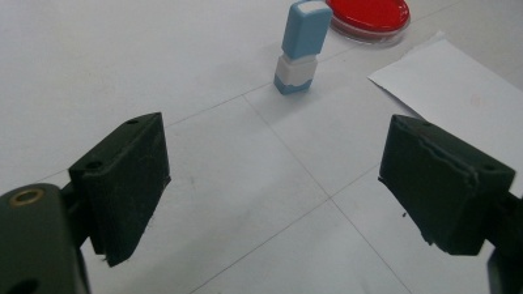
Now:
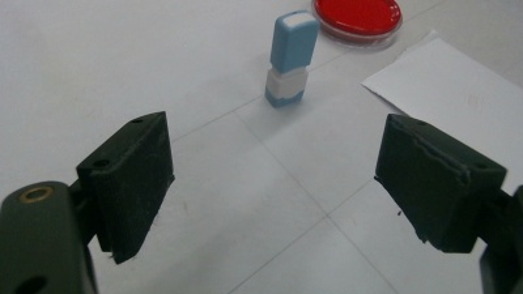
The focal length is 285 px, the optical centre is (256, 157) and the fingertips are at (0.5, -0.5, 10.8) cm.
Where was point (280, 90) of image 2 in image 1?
[289, 77]
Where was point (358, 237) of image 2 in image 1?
[360, 219]
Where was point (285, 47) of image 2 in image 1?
[297, 34]
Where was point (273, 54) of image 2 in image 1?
[285, 40]
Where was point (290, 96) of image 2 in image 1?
[299, 83]
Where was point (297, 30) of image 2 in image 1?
[311, 17]
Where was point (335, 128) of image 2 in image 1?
[341, 117]
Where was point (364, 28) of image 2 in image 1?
[373, 24]
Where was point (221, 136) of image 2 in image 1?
[230, 118]
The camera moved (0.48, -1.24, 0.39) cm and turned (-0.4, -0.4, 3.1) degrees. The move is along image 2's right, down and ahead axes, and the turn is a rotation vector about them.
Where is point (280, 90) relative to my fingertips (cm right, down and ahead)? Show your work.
In image 1: (289, 77)
Lens distortion: small
Without the rotation = (289, 77) rotated by (0.4, 0.4, -3.1) degrees = (287, 73)
Shift in y = 73 - 90 = -17 px
Pixels from centre = 73 - 157 = -84 px
Depth = (focal length × move down - pixels from centre × move ahead) / shift = (285 × (-1.24) - (-84) × 0.39) / (-17) = (-353.4 - (-32.76)) / (-17) = -320.64 / (-17) = 18.9 cm
Right of the camera = (x - centre x) × depth / focal length = (280 - 256) × 18.9 / 285 = 1.6 cm
Down from the camera = (y - centre y) × depth / focal length = (90 - 157) × 18.9 / 285 = -4.4 cm
Offset = (right, down, depth) - fingertips = (1.6, -4.4, 18.9) - (0.5, -0.5, 10.8) = (1.1, -3.9, 8.1) cm
Between the fingers? no
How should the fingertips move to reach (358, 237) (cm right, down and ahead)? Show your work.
In image 1: (360, 219)
Lens distortion: small
Without the rotation = (360, 219) rotated by (0.4, 0.4, -3.1) degrees = (365, 211)
Shift in y = 211 - 237 = -26 px
Pixels from centre = 211 - 157 = 54 px
Depth = (focal length × move down - pixels from centre × move ahead) / shift = (285 × (-1.24) - 54 × 0.39) / (-26) = (-353.4 - 21.06) / (-26) = -374.46 / (-26) = 14.4 cm
Right of the camera = (x - centre x) × depth / focal length = (358 - 256) × 14.4 / 285 = 5.2 cm
Down from the camera = (y - centre y) × depth / focal length = (237 - 157) × 14.4 / 285 = 4.0 cm
Offset = (right, down, depth) - fingertips = (5.2, 4.0, 14.4) - (0.5, -0.5, 10.8) = (4.7, 4.5, 3.6) cm
Between the fingers? no
